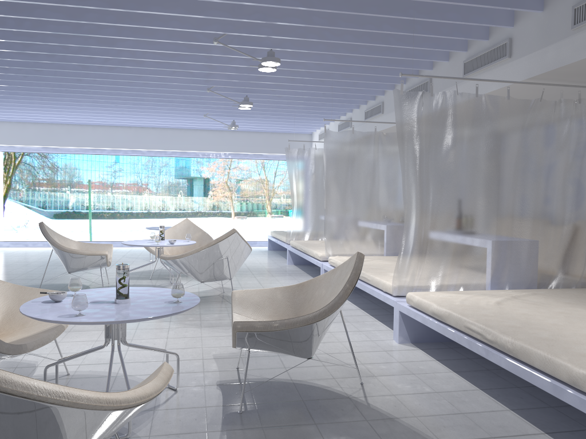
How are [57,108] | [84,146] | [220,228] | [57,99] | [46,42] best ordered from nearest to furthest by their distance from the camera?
[46,42]
[57,99]
[57,108]
[84,146]
[220,228]

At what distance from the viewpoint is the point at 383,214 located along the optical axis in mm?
6064

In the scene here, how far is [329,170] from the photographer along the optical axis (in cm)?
588

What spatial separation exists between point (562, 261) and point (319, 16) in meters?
2.77

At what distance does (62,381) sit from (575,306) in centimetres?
313

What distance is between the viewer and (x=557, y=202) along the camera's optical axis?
4016mm

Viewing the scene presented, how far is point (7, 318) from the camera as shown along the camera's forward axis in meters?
2.92

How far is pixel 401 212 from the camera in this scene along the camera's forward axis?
20.0ft

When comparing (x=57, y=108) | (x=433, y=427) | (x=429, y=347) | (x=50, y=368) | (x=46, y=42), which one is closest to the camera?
(x=433, y=427)

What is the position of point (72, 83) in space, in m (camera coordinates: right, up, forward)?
(-2.76, 1.71, 6.37)

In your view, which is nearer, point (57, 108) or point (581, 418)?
point (581, 418)

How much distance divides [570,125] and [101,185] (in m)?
10.3

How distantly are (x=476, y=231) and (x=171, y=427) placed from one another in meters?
2.65

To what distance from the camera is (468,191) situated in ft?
12.6

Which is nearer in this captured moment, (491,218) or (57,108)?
(491,218)

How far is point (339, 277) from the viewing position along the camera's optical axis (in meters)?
2.92

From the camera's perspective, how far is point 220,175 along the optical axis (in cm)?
1237

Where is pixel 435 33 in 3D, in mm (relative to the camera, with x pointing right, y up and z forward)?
(1212, 1581, 4308)

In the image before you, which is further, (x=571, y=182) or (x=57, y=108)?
(x=57, y=108)

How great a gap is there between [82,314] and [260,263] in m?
6.02

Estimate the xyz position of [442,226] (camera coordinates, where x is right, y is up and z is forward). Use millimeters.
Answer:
(1120, -49, 3814)

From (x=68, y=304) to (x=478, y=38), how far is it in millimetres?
3866

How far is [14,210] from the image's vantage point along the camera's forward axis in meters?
11.5
